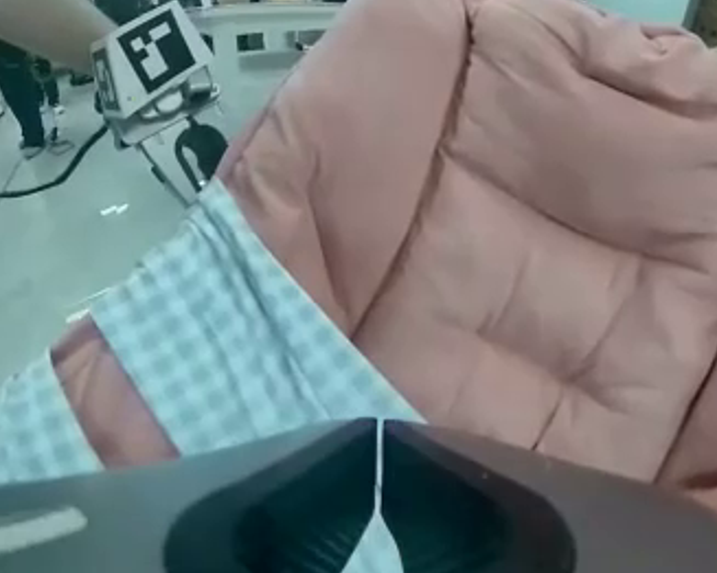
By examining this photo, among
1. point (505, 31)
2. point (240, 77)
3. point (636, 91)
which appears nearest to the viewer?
point (636, 91)

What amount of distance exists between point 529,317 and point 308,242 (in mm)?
229

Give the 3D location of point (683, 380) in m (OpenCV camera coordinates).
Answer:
(0.294, 0.094, 0.220)

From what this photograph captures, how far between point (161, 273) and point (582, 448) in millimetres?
404

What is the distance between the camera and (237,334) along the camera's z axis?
0.232 metres

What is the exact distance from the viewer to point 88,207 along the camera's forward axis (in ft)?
4.308

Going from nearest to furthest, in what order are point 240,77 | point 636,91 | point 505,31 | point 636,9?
point 636,91
point 505,31
point 240,77
point 636,9

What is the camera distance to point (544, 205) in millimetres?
291

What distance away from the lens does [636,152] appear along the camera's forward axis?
0.711 ft

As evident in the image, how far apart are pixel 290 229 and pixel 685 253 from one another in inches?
14.43

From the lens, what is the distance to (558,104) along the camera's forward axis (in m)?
0.240

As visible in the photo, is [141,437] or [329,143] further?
[329,143]

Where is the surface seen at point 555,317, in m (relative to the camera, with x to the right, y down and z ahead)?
(0.194, 0.033, 0.295)

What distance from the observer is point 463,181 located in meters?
0.319

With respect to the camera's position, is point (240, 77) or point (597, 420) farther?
point (240, 77)

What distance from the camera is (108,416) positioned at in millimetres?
200

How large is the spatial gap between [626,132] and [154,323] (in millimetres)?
414

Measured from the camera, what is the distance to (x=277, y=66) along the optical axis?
973 millimetres

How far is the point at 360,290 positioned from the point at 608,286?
25.2 centimetres

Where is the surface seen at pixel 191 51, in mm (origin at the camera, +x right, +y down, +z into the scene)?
(-138, -185, 216)

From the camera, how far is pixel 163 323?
229 mm

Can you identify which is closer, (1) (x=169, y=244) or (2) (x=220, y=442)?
(2) (x=220, y=442)

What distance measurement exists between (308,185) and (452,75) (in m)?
0.190
